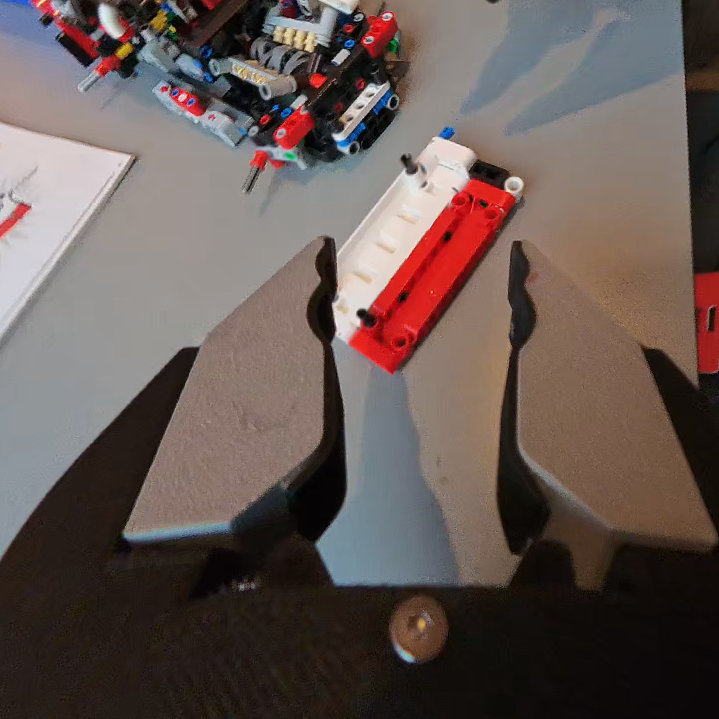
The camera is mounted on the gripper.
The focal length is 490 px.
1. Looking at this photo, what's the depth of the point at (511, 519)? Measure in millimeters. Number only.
79
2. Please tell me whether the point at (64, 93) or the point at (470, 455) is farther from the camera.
point at (64, 93)
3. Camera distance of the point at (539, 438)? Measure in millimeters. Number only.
74
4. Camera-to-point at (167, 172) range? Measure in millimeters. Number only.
280
